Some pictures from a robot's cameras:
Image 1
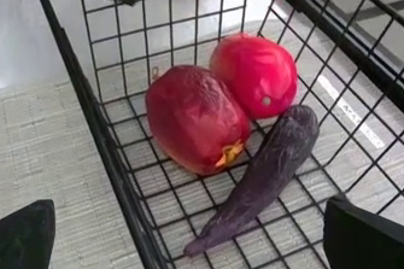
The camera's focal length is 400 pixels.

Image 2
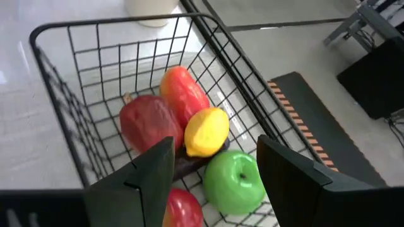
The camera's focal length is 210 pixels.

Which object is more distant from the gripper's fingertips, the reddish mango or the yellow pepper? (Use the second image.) the reddish mango
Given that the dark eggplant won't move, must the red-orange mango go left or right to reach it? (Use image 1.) right
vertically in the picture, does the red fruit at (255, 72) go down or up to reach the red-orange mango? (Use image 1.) down
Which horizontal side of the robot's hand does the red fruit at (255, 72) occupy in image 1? right
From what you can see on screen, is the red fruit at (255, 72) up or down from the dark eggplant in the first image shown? up
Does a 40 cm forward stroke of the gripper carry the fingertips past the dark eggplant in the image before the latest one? yes
